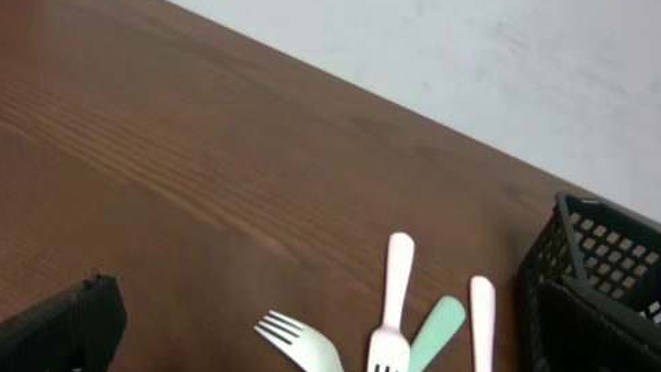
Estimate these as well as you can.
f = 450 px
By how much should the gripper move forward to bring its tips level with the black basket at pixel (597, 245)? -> 8.9 in.
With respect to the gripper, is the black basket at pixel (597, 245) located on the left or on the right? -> I'm going with right.
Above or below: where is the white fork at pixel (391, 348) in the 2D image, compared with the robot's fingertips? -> The white fork at pixel (391, 348) appears below the robot's fingertips in the 2D image.
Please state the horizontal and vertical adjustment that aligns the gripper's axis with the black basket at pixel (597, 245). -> Go 9.1 in right and 6.7 in down.
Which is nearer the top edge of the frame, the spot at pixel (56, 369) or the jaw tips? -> The jaw tips are nearer the top of the frame than the spot at pixel (56, 369).
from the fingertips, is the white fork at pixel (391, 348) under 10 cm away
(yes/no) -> no
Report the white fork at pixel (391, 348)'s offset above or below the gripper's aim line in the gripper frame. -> Shift 7.3 in down.
